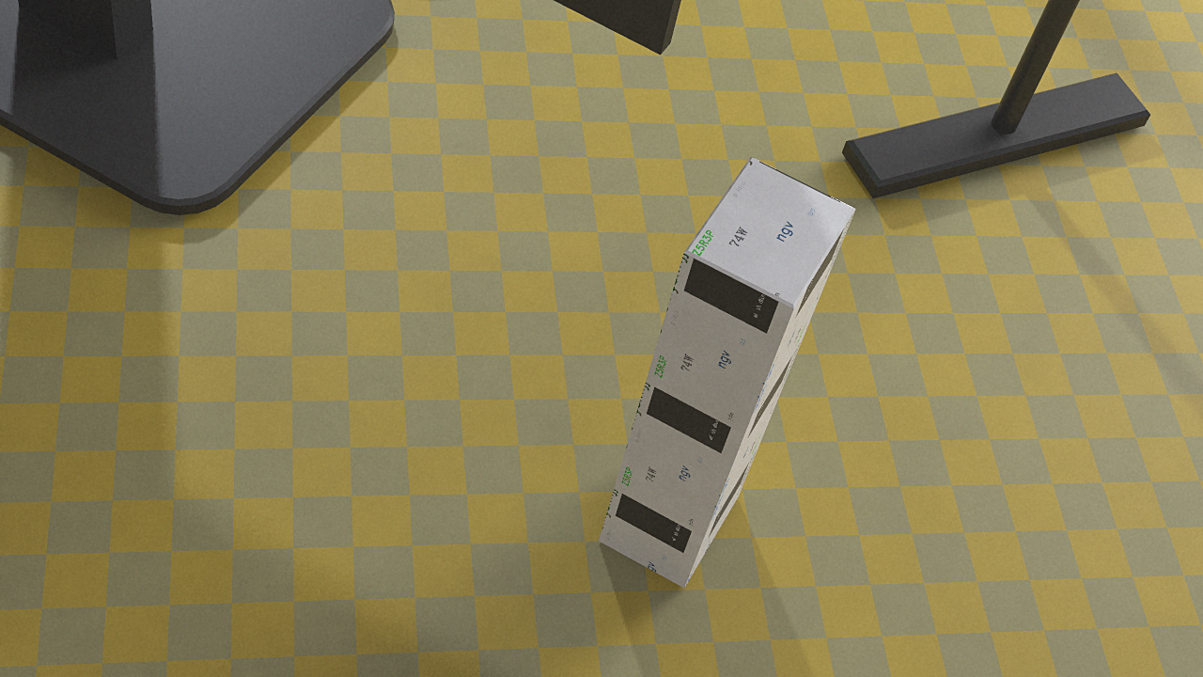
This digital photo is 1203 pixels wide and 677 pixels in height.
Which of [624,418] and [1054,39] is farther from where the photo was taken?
[1054,39]

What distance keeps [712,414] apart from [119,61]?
349mm

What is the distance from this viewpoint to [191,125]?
0.75 meters

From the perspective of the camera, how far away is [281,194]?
0.75m

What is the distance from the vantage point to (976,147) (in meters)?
0.81

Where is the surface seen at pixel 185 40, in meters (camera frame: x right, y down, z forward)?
(-0.188, -0.135, 0.780)

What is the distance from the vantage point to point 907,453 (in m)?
0.72

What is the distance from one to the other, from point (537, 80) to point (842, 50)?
0.16 metres

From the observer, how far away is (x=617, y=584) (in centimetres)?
65.9

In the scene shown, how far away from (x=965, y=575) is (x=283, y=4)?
0.40m

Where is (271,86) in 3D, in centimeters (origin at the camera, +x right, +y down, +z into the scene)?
(-14.8, -11.3, 77.2)

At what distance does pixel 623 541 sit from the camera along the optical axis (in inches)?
25.95

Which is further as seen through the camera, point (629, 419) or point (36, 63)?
point (36, 63)

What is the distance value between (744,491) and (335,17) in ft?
0.98

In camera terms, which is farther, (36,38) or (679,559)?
(36,38)

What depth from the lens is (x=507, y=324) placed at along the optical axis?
725mm

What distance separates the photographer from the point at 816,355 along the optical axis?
739mm
